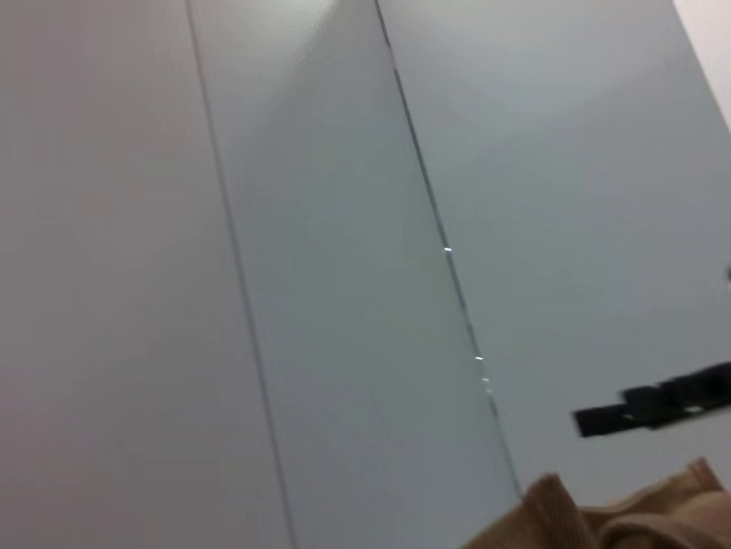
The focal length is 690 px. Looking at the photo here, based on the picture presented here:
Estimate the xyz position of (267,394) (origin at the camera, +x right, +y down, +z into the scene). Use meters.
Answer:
(-0.098, 0.127, 0.757)

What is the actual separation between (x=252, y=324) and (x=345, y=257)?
198mm

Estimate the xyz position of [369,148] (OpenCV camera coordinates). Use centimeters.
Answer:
(1.7, -19.3, 103.4)

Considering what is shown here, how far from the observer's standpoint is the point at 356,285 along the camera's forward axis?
921 mm

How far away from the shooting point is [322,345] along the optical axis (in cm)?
84.0

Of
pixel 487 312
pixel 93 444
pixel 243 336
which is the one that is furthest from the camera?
pixel 487 312

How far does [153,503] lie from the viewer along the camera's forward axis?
0.61 metres

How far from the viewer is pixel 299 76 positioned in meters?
0.97

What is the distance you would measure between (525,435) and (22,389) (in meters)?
0.68

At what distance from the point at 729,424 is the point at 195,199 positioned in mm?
662

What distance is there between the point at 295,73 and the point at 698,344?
2.049ft

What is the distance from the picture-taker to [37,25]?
2.156ft

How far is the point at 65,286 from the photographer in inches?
23.86

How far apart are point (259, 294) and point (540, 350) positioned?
0.42 meters

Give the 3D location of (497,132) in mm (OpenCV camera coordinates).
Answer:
(208, -217, 1040)

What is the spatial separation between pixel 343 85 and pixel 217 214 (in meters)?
0.37

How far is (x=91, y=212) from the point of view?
64.4 centimetres

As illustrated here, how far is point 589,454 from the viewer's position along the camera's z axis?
932 mm

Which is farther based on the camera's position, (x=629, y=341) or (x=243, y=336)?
(x=629, y=341)

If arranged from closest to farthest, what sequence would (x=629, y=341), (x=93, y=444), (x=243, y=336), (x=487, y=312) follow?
(x=93, y=444), (x=243, y=336), (x=629, y=341), (x=487, y=312)

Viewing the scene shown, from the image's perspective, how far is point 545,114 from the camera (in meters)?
0.99

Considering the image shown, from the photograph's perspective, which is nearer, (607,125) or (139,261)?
(139,261)

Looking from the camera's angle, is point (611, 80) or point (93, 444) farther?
point (611, 80)
